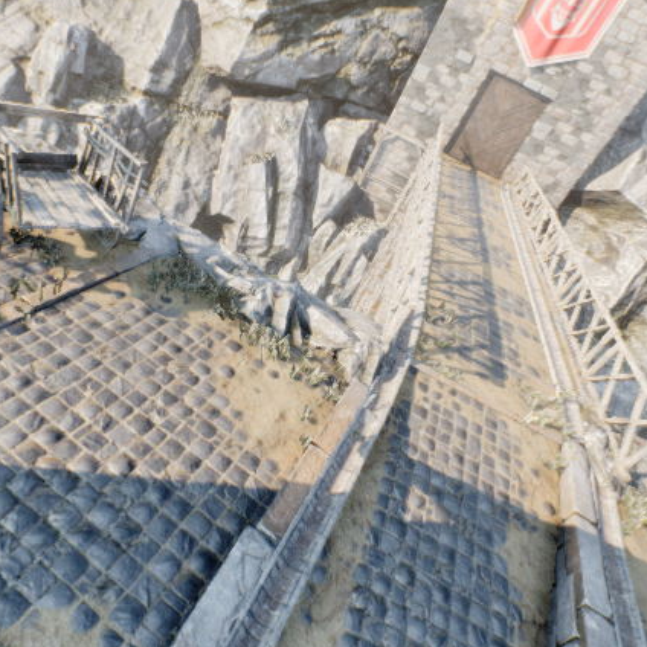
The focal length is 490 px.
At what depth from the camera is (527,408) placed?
9031 millimetres

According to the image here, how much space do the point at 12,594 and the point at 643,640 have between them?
6786 millimetres

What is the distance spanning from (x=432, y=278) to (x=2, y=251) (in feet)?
28.8

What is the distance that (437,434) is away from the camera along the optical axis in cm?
785

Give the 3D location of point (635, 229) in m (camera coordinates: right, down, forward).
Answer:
(13.91, -4.32, 22.94)

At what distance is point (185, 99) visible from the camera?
24.0 meters

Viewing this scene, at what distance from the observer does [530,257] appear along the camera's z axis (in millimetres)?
16210

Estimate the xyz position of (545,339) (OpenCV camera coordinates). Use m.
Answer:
(4.94, 0.31, 11.46)

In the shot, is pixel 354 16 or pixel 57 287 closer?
pixel 57 287

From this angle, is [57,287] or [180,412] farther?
[57,287]

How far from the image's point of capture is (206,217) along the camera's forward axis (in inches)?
981

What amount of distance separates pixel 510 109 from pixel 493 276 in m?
12.9

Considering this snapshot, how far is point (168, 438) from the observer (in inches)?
216

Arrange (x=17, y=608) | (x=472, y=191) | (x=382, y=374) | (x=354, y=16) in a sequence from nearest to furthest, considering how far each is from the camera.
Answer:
(x=17, y=608) < (x=382, y=374) < (x=472, y=191) < (x=354, y=16)

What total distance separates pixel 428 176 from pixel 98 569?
14.1m

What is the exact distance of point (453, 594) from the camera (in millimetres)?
6282

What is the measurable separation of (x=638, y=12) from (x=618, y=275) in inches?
417

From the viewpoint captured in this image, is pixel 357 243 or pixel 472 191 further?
pixel 357 243

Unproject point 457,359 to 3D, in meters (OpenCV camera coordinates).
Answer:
(2.42, 0.63, 9.31)

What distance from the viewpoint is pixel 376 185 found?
2524 centimetres

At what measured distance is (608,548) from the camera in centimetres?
726

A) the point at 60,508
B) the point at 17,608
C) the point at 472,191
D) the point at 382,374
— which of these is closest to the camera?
the point at 17,608

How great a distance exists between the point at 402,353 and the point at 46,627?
629 centimetres
